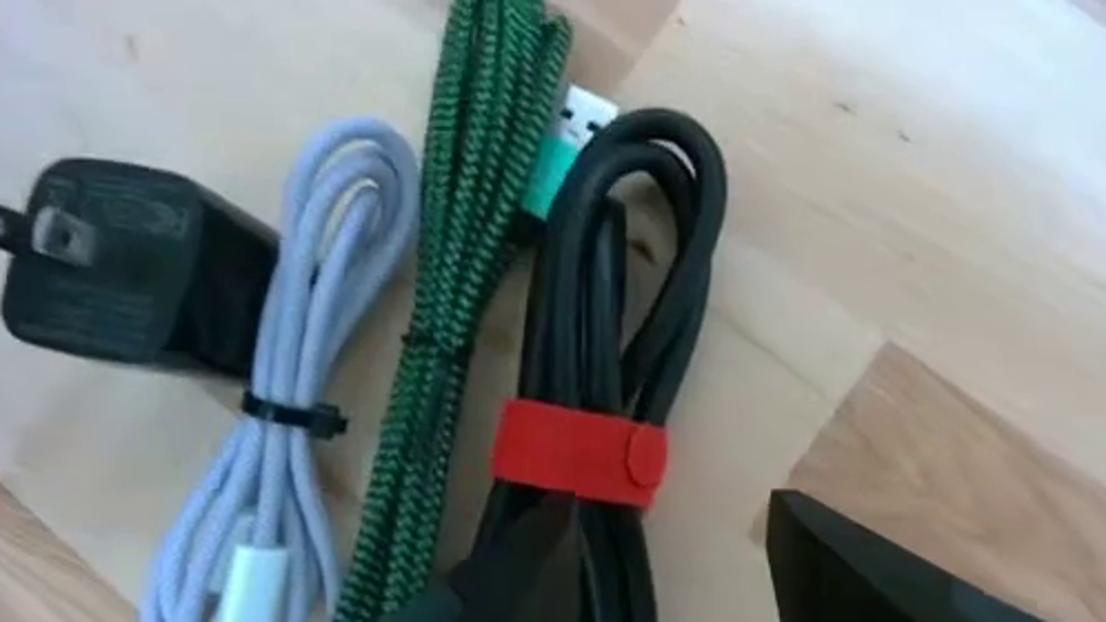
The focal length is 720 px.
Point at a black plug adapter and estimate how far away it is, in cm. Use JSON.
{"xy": [112, 272], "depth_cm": 11.4}
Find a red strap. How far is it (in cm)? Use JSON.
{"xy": [576, 454], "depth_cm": 11.8}
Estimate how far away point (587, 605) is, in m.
0.124
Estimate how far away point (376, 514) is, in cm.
13.0
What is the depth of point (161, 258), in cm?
11.5
